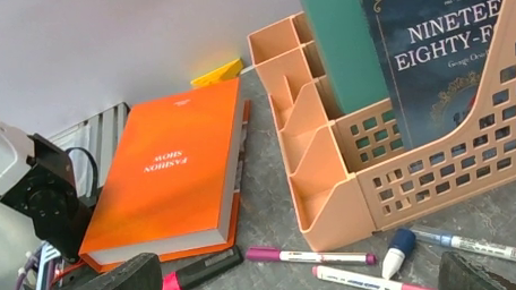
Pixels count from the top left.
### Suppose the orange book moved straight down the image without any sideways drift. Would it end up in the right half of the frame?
no

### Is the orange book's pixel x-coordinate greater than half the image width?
no

